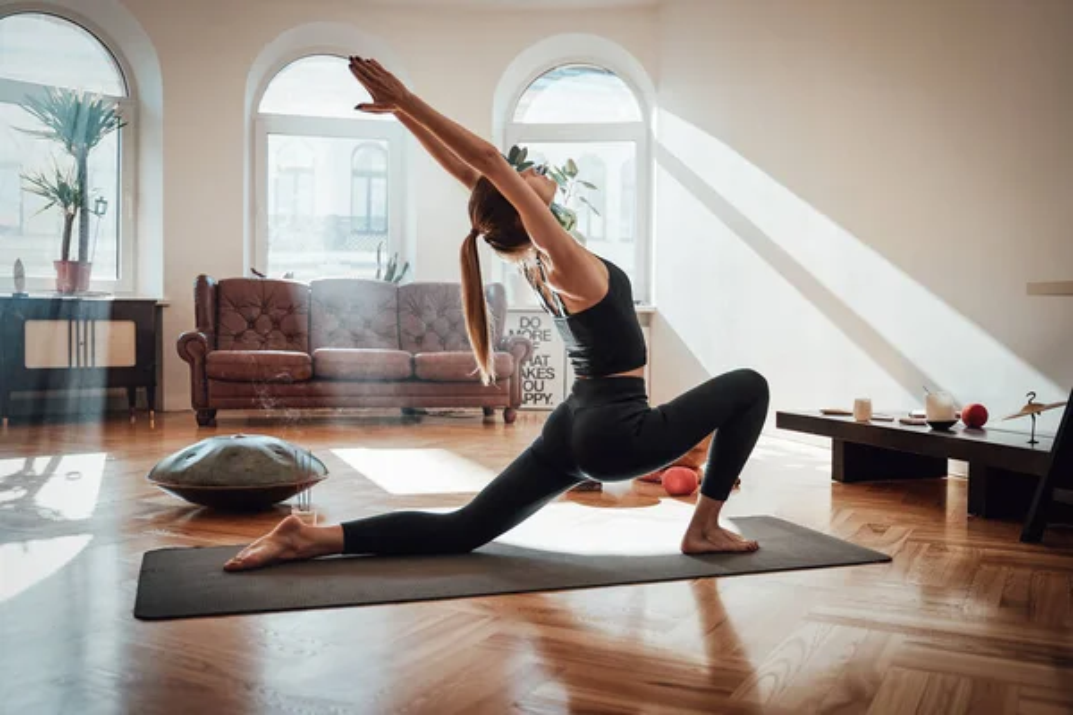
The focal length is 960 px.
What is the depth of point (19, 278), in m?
6.035
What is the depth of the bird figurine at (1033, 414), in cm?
308.0
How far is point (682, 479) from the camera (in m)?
3.592
